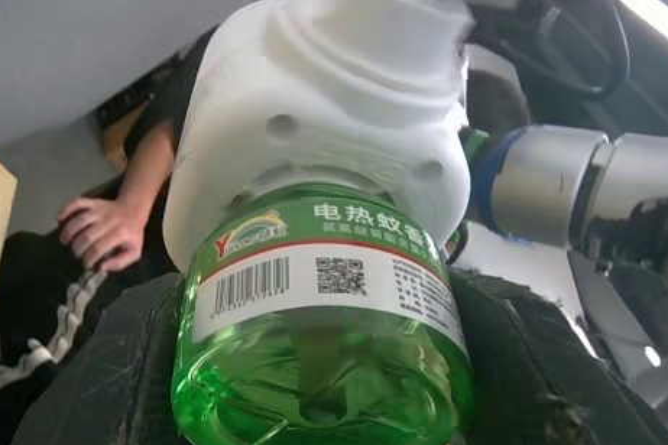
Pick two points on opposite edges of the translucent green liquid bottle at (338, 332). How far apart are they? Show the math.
Actual size ≈ 3.6 cm
Edge pixels: (181, 332), (460, 332)
Size in the image = 460 − 181 = 279 px
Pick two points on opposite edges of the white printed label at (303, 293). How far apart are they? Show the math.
Actual size ≈ 3.5 cm
Edge pixels: (198, 289), (452, 299)
Size in the image = √((452 − 198)² + (299 − 289)²) = 254 px
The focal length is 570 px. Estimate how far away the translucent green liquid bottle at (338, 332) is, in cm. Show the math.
Distance = focal length × actual size / size in the image = 570 × 3.6 / 279 = 7.4 cm
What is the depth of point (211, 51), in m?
0.108
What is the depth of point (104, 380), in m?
0.066
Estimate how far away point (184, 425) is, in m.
0.076
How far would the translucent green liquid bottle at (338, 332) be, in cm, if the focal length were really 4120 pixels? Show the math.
Distance = focal length × actual size / size in the image = 4120 × 3.6 / 279 = 53.2 cm
